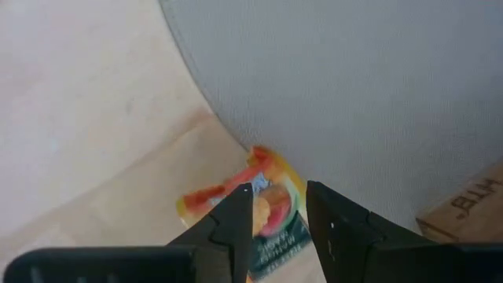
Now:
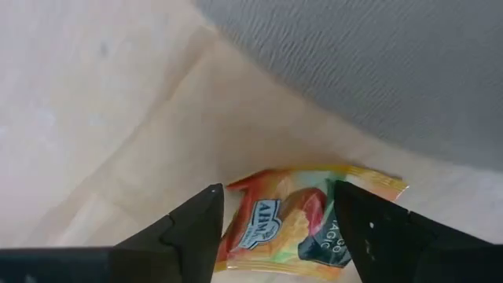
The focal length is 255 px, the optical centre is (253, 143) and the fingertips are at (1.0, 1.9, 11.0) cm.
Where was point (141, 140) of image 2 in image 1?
[126, 179]
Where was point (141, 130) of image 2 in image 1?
[131, 170]
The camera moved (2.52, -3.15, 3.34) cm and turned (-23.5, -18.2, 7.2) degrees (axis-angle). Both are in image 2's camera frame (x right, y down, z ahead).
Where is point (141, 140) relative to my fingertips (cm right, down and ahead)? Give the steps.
Match in image 1: (126, 179)
Lens distortion: small
Without the rotation = (126, 179) rotated by (23.5, 18.2, -7.2) degrees = (214, 83)
Disparity in x = 214 - 141 = 73 px
Pixels from centre = 214 - 253 = -39 px
Depth = (focal length · move right - pixels from centre · move ahead) / disparity = (255 · 2.52 - (-39) · 3.34) / 73 = (642.6 - (-130.26)) / 73 = 772.86 / 73 = 10.6 cm
Right of the camera = (x - centre x) · depth / focal length = (141 - 253) · 10.6 / 255 = -4.7 cm
Down from the camera = (y - centre y) · depth / focal length = (140 - 143) · 10.6 / 255 = -0.1 cm
Offset = (right, down, depth) - fingertips = (-4.7, -0.1, 10.6) - (1.0, 1.9, 11.0) = (-5.7, -2.0, -0.4) cm
Between the fingers? no
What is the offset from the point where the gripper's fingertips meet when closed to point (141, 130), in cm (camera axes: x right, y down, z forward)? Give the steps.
Match in image 1: (131, 170)
Lens distortion: small
Without the rotation = (131, 170) rotated by (23.5, 18.2, -7.2) degrees = (216, 74)
Disparity in x = 216 - 141 = 75 px
Pixels from centre = 216 - 253 = -37 px
Depth = (focal length · move right - pixels from centre · move ahead) / disparity = (255 · 2.52 - (-37) · 3.34) / 75 = (642.6 - (-123.58)) / 75 = 766.18 / 75 = 10.2 cm
Right of the camera = (x - centre x) · depth / focal length = (141 - 253) · 10.2 / 255 = -4.5 cm
Down from the camera = (y - centre y) · depth / focal length = (130 - 143) · 10.2 / 255 = -0.5 cm
Offset = (right, down, depth) - fingertips = (-4.5, -0.5, 10.2) - (1.0, 1.9, 11.0) = (-5.5, -2.4, -0.8) cm
Between the fingers? no
